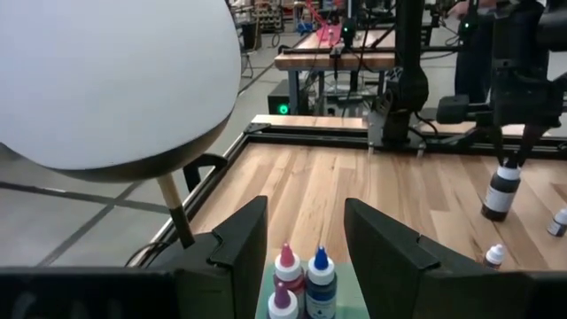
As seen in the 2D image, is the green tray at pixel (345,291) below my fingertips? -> yes
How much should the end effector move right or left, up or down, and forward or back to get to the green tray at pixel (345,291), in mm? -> 69 right; 233 down; 200 forward
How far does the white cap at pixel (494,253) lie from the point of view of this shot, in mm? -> 363
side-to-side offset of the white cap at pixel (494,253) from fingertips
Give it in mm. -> 257 right
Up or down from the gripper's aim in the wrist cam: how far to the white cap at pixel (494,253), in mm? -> 179 down
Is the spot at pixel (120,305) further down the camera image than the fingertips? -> yes
